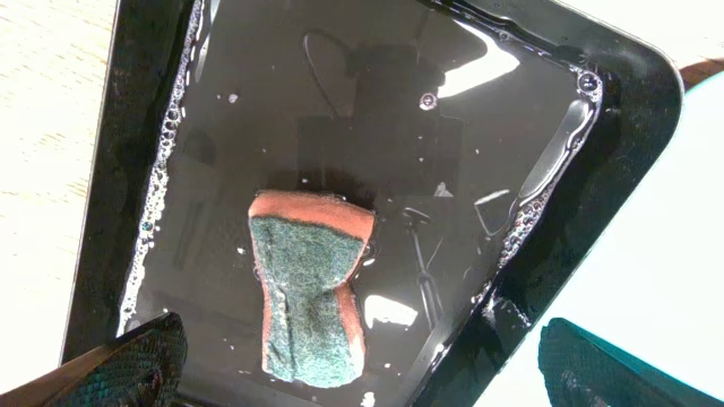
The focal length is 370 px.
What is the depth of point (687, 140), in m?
0.156
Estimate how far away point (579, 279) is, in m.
0.183
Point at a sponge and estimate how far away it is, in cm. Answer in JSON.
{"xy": [311, 287], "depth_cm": 16.5}
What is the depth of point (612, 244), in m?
0.175
